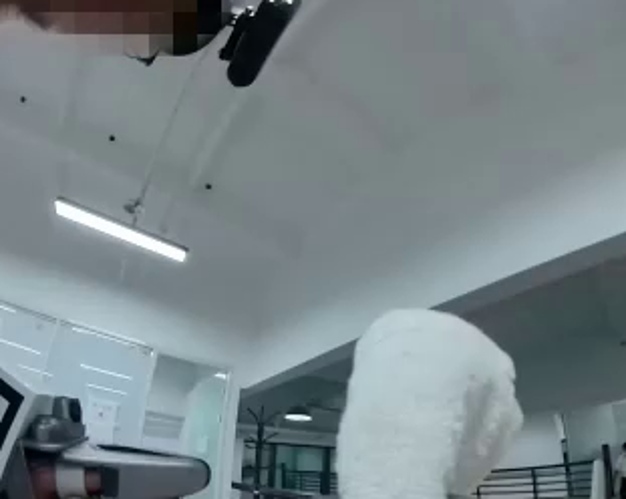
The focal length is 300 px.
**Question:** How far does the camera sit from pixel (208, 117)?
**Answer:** About 2.807 m.

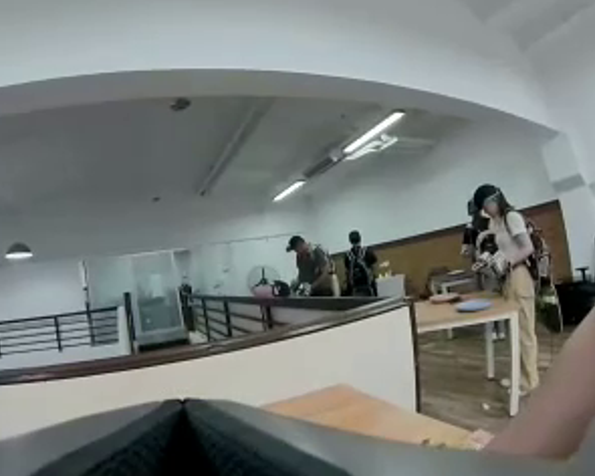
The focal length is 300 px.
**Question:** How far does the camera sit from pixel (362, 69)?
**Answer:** About 1.707 m.

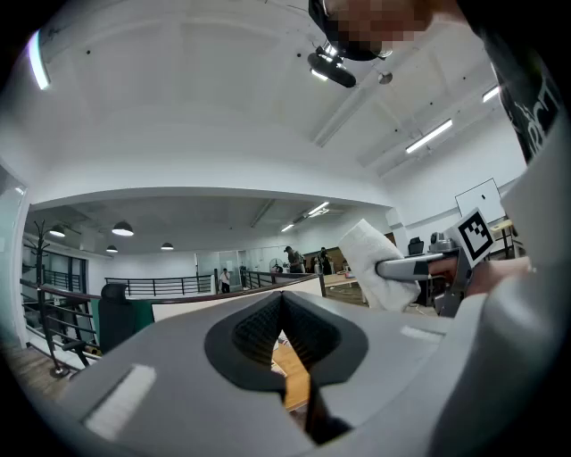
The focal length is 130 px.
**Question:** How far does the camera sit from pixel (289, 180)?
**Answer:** About 1.904 m.

